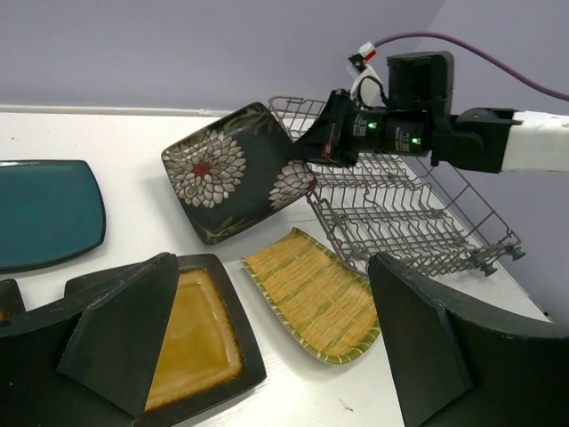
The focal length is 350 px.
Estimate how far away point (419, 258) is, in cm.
64.7
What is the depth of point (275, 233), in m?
0.597
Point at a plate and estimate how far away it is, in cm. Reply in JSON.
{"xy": [232, 173], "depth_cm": 51.0}
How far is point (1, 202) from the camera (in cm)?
44.2
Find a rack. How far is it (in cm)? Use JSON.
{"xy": [388, 204], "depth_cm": 77.1}
